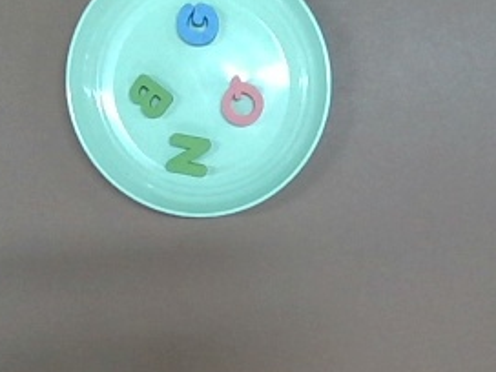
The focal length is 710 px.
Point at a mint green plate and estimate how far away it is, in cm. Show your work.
Position in the image: (188, 150)
Edge pixels: (68, 82), (329, 82)
Size in pixels = 329 - 68 = 261 px
True size ≈ 19.6 cm
Depth = focal length × true size / size in pixels = 710 × 19.6 / 261 = 53.3 cm
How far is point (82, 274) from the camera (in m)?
0.572
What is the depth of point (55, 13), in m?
0.543
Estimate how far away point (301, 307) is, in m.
0.573
